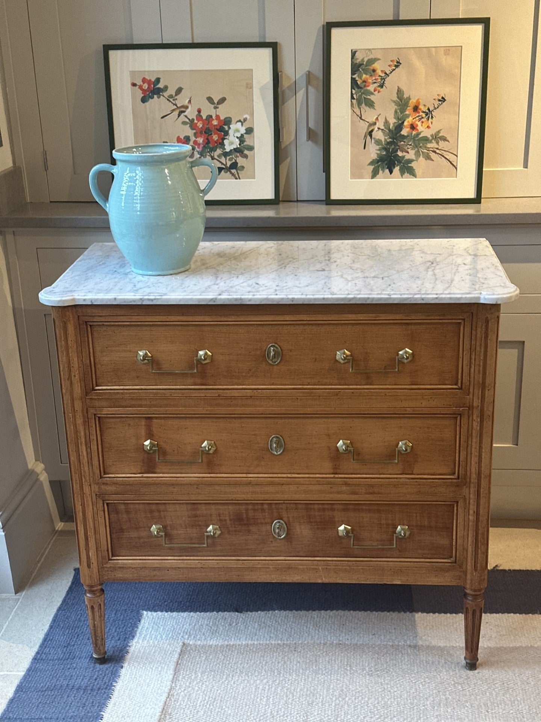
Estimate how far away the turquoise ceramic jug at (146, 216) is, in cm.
172.3
